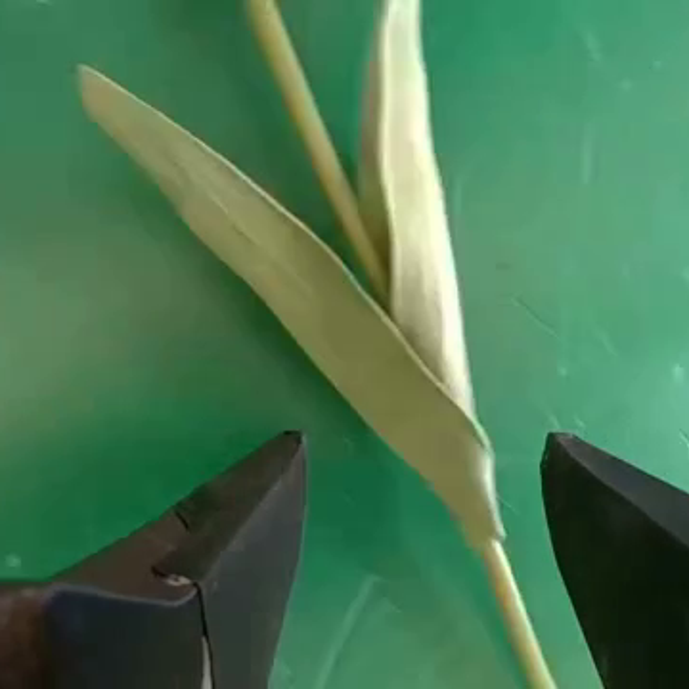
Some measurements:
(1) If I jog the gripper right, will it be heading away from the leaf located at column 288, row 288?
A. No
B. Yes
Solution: B. Yes
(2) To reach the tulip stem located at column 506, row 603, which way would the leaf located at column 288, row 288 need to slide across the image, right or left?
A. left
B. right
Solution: B. right
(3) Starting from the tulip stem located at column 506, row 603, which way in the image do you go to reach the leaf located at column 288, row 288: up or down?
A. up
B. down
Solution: A. up
